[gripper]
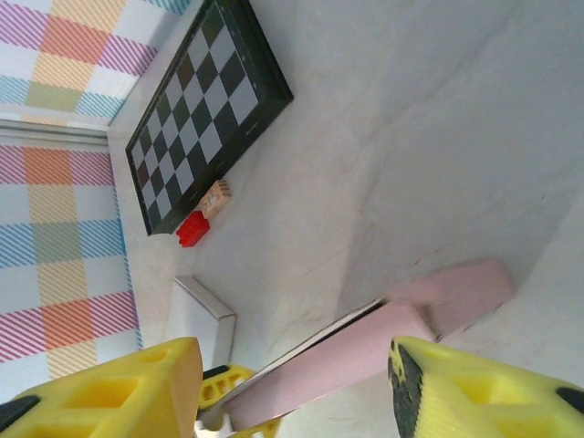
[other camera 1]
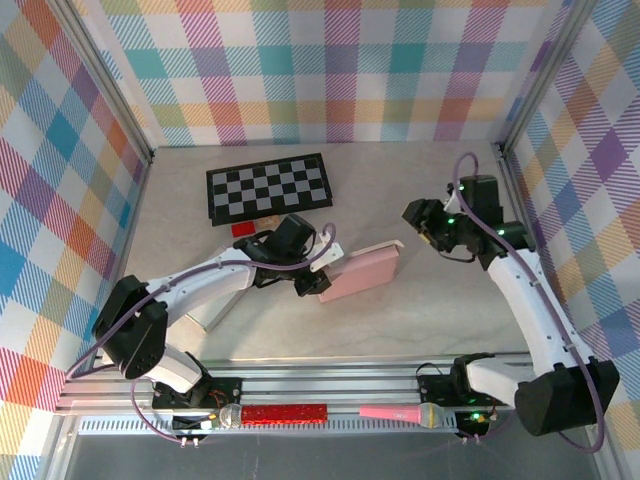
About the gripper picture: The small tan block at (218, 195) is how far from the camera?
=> 499 millimetres.
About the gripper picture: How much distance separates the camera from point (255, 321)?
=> It's about 480 millimetres away.
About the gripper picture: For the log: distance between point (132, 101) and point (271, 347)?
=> About 576 millimetres.
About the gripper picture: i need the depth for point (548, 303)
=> 245 millimetres from the camera.
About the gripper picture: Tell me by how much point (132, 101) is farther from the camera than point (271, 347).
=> Close to 276 millimetres.
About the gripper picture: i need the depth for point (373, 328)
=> 186 millimetres from the camera.
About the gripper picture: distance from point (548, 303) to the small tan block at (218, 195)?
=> Around 387 millimetres.
